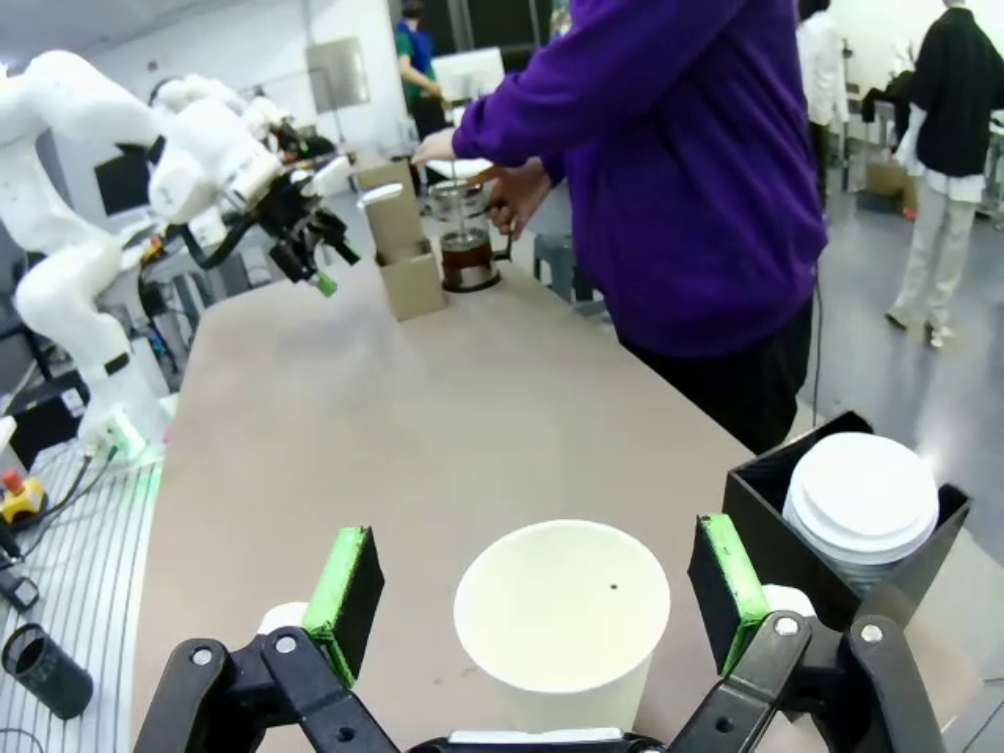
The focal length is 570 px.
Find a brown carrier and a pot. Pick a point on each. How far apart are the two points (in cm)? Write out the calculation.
Brown carrier: pixel (411, 280), depth ~ 84.6 cm
Pot: pixel (460, 212), depth ~ 86.0 cm
Difference in the image plane ~ 13.1 cm
Depth difference = 86.0 - 84.6 = 1.4 cm
Total distance = sqrt(difference in the image plane**2 + depth difference**2) = sqrt(13.1**2 + 1.4**2) = 13.2 cm
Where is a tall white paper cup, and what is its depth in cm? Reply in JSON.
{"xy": [563, 628], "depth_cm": 25.1}
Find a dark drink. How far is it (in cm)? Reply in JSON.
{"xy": [466, 267], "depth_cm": 90.7}
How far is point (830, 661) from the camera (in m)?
0.081
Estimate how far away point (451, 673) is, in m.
0.369
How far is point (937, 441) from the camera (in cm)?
163.7
